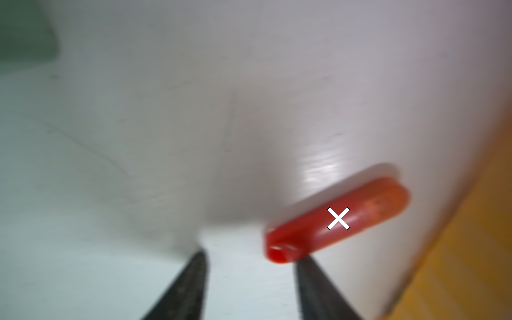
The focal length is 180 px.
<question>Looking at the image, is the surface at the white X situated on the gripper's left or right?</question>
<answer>Confirmed: right.</answer>
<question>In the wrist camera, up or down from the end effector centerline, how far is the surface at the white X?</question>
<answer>Around 1.3 inches up, I think.</answer>
